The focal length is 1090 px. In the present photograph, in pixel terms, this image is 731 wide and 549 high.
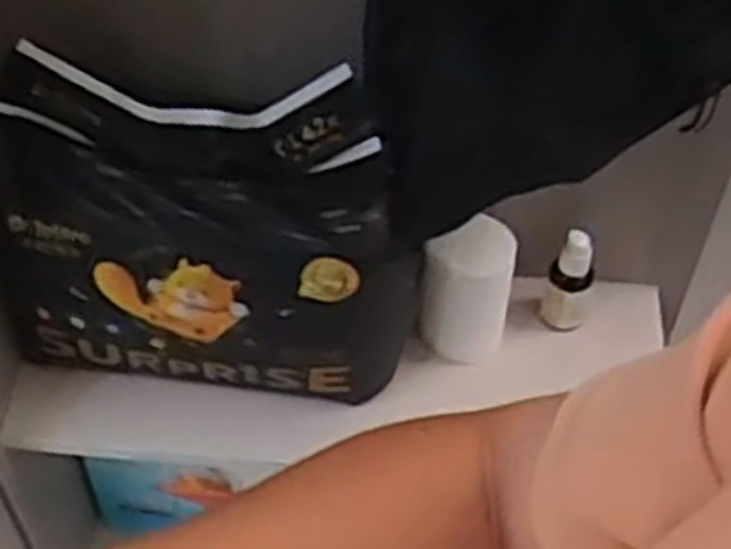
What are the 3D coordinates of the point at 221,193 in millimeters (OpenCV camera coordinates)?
(-101, -57, 757)

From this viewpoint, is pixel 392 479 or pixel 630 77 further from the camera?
pixel 630 77

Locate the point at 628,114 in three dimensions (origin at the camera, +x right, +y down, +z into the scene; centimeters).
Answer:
(15.0, -9.2, 63.9)

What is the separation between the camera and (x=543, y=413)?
1.450 feet

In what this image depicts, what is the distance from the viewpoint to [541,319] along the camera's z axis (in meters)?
0.940

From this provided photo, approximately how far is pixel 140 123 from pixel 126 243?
0.295ft

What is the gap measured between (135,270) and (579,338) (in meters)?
0.383

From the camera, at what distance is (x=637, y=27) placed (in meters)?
0.589

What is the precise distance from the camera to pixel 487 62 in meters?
0.681

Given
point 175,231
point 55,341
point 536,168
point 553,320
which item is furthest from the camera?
point 553,320

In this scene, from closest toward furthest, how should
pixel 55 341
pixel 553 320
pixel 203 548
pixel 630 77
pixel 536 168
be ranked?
pixel 203 548, pixel 630 77, pixel 536 168, pixel 55 341, pixel 553 320

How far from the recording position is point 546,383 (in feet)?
3.065

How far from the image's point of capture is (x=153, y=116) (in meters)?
0.776

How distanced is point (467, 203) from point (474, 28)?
0.110m

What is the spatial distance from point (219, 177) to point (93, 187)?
0.090m

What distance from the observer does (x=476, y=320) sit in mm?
892

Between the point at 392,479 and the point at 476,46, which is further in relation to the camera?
the point at 476,46

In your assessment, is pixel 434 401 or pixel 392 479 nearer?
pixel 392 479

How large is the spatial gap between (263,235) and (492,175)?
165mm

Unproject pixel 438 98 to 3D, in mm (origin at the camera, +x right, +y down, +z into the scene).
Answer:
(47, -114, 710)

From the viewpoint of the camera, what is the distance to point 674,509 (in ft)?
1.057

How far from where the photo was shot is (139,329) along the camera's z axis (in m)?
0.830

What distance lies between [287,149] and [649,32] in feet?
0.938
